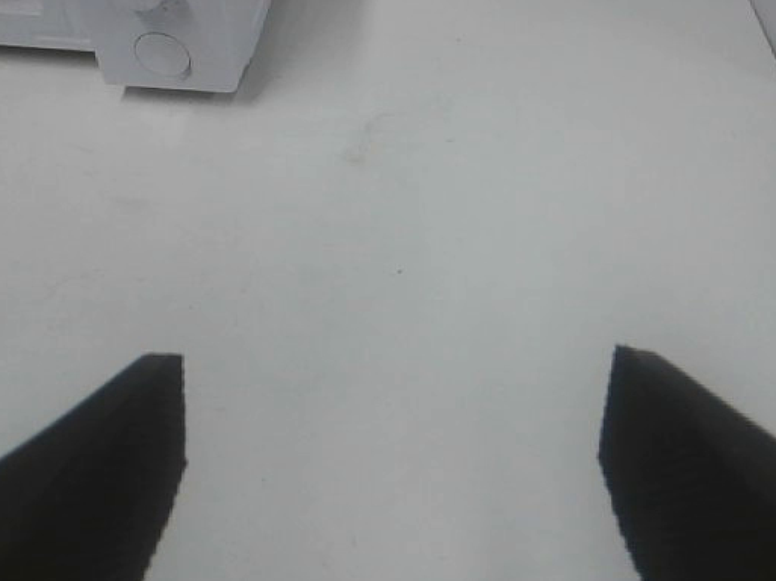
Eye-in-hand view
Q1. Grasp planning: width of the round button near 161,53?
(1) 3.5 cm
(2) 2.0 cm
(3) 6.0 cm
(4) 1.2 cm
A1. 1

